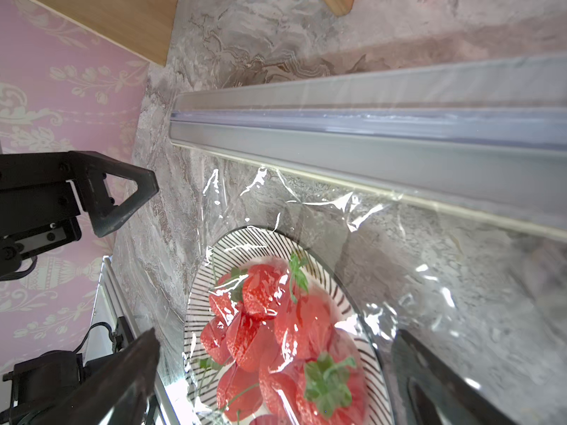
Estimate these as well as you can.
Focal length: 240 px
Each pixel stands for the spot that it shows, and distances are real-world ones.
[request] Distance, the spot at pixel (x=257, y=250) to the spot at pixel (x=26, y=300)? A rough figure will do.
[reply] ~0.68 m.
[request] What distance separates the spot at pixel (x=3, y=269) from the spot at pixel (x=488, y=339)? A rough figure will do.
[reply] ~0.27 m.
[request] Range to the spot at pixel (x=488, y=339)? A rough figure will do.
[reply] ~0.13 m.
